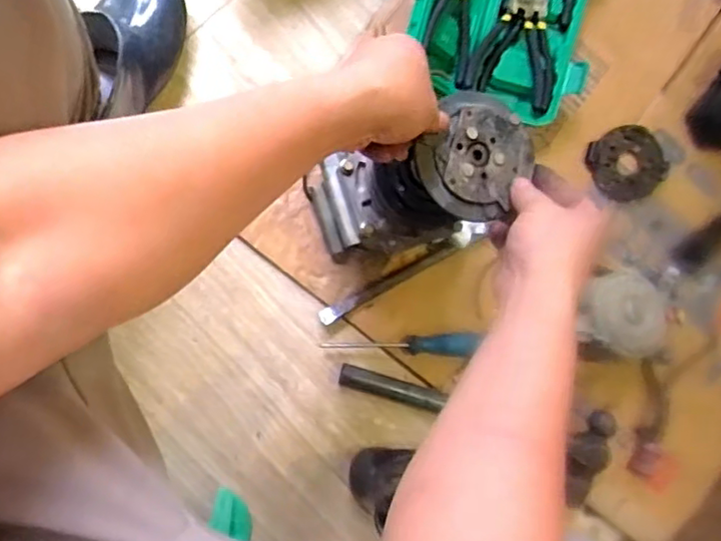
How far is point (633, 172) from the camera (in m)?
0.75
